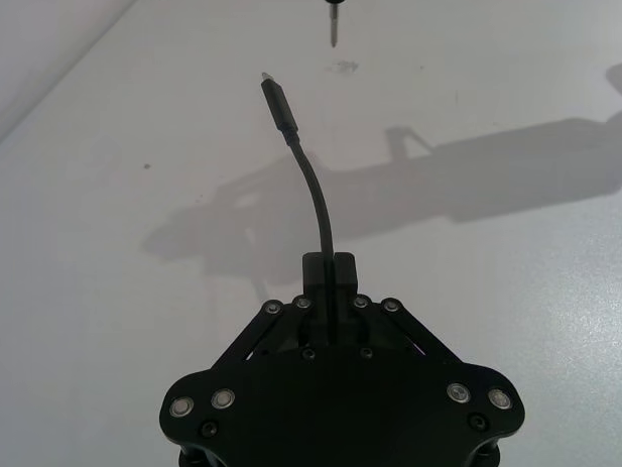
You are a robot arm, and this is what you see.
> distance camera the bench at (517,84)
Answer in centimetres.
34.7 centimeters
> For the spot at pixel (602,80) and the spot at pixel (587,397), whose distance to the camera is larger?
the spot at pixel (602,80)
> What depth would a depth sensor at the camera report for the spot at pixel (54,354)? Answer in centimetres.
28.4 centimeters
